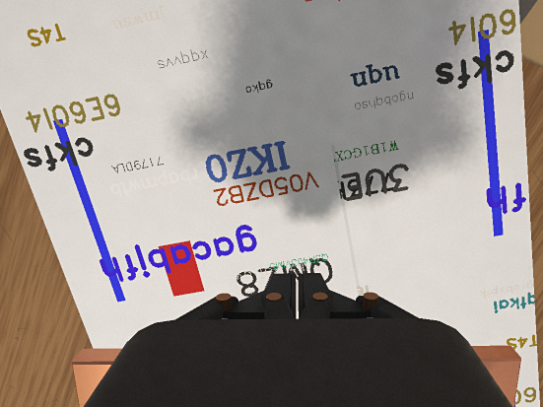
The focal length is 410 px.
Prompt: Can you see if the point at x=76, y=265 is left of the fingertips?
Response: yes

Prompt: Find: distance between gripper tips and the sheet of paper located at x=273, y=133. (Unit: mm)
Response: about 65 mm

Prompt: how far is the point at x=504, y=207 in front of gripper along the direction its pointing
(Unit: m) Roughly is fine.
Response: about 0.04 m

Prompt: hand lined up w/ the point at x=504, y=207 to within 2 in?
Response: no

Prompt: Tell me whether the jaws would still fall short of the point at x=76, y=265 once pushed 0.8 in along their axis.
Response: yes

